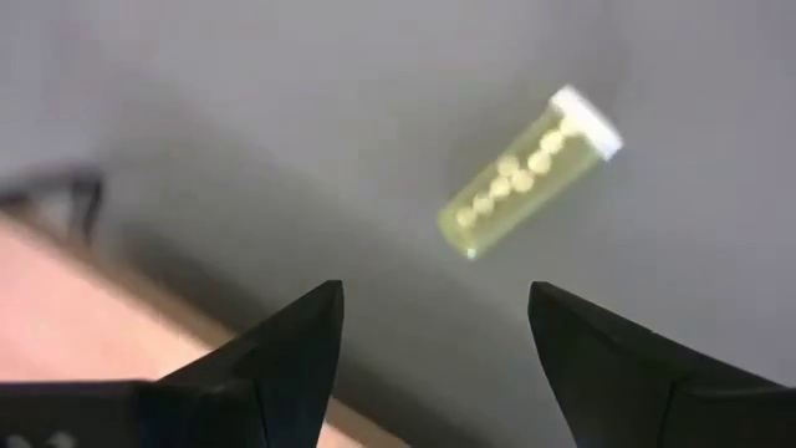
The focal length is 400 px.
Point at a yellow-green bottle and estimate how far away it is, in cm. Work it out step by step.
Position in the image: (570, 141)
Endpoints: (459, 249), (598, 110)
Span in pixels = √((598 - 459)² + (249 - 110)²) = 197 px
Actual span ≈ 7.2 cm
Depth = focal length × actual span / span in pixels = 400 × 7.2 / 197 = 14.6 cm
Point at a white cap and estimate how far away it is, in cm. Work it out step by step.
Position in the image: (567, 100)
Endpoints: (559, 91), (617, 151)
Span in pixels = √((617 - 559)² + (151 - 91)²) = 83 px
Actual span ≈ 2.9 cm
Depth = focal length × actual span / span in pixels = 400 × 2.9 / 83 = 14.0 cm
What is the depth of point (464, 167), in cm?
15.6
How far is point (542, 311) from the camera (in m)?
0.097
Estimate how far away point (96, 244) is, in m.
0.199
